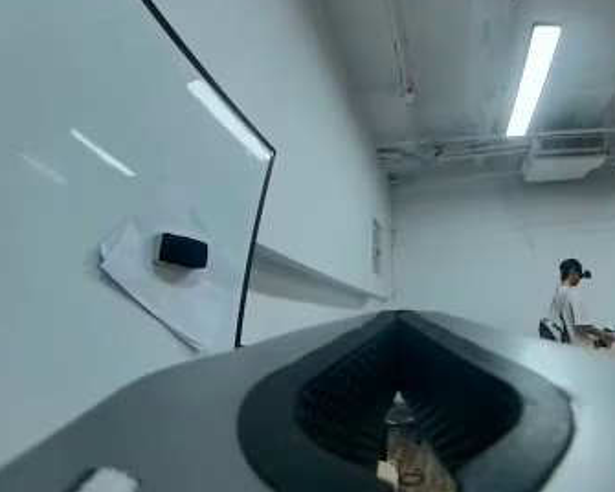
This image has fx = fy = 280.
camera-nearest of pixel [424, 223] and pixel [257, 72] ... Pixel [257, 72]
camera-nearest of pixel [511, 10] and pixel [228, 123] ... Pixel [228, 123]
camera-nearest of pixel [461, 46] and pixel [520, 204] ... Pixel [461, 46]
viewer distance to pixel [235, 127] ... 2.4 ft
